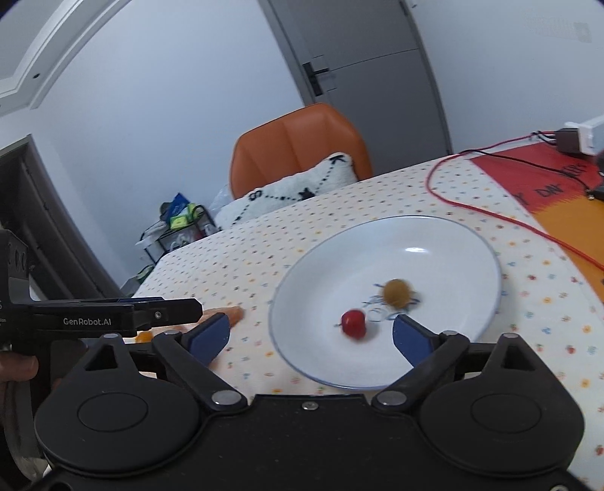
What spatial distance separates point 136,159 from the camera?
191.2 cm

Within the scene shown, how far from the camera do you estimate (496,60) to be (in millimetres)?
747

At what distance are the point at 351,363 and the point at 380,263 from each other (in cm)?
12.7

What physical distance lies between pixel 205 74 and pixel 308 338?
78.26 inches

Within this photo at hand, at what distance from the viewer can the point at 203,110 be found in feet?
5.649

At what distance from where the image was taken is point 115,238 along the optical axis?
2340mm

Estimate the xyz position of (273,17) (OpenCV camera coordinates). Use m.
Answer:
(-0.236, -1.499, 1.354)

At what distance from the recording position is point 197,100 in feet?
5.523

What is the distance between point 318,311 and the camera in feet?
0.927

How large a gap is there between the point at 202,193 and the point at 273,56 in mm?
1164

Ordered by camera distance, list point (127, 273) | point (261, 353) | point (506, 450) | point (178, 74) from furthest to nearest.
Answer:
point (127, 273), point (178, 74), point (261, 353), point (506, 450)

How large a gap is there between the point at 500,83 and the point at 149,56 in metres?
2.212

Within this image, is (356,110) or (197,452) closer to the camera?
(197,452)

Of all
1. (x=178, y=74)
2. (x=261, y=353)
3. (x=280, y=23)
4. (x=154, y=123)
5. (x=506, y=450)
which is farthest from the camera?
(x=154, y=123)

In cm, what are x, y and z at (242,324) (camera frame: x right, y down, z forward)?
(-8.0, 9.0, 32.3)

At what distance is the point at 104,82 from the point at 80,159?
793 mm

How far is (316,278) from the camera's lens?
30.7 centimetres

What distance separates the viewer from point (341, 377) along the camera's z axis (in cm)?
18.9

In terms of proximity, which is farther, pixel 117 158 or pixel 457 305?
pixel 117 158

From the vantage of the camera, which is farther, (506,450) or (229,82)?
(229,82)

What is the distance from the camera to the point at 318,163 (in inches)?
38.12

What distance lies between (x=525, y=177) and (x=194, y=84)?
79.10 inches

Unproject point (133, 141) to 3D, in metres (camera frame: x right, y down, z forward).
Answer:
(-1.429, -0.867, 1.829)
